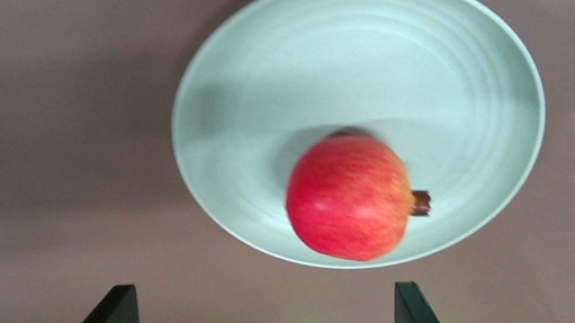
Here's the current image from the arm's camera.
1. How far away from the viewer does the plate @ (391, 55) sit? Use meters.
0.256 m
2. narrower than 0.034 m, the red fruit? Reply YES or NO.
NO
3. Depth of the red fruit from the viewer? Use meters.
0.238 m
